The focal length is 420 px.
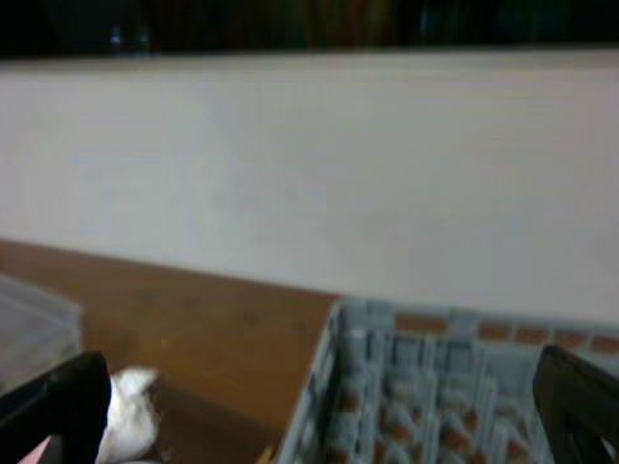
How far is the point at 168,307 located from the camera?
684mm

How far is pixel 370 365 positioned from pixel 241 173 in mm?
373

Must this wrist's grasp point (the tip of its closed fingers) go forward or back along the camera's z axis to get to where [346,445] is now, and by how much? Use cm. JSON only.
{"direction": "forward", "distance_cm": 31.6}

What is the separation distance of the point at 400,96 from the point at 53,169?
703 mm

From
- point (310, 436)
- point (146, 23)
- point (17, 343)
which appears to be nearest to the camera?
point (310, 436)

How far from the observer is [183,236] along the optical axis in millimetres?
793

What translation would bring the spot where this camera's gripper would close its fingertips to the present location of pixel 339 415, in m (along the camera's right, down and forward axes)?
(0.030, 0.160, 0.348)

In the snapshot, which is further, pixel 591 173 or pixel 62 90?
pixel 62 90

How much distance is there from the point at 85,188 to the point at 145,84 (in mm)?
268

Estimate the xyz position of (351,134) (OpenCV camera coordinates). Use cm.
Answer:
(6.2, -14.3, 61.3)

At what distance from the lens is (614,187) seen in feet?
1.694

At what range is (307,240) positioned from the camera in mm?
701

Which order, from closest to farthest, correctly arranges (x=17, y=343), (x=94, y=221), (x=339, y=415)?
1. (x=339, y=415)
2. (x=17, y=343)
3. (x=94, y=221)

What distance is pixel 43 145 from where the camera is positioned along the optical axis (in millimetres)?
839

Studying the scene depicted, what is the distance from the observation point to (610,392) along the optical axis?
0.070 m

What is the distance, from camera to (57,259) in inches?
33.69

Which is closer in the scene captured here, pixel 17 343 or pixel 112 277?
pixel 17 343

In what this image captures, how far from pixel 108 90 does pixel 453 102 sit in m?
0.579

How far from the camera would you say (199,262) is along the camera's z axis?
80.2cm

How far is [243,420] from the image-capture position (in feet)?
1.481

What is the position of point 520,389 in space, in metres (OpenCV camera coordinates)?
(0.240, 0.180, 0.467)

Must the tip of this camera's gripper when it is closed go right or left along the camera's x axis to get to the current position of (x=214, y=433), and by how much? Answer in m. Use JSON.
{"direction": "left", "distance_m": 0.101}

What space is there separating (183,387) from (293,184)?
0.335m

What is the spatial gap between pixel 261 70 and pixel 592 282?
564mm

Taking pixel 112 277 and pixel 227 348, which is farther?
pixel 112 277

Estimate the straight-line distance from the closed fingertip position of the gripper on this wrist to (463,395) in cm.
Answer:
43.3

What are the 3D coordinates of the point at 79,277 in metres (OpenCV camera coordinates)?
(-0.424, 0.084, 0.782)
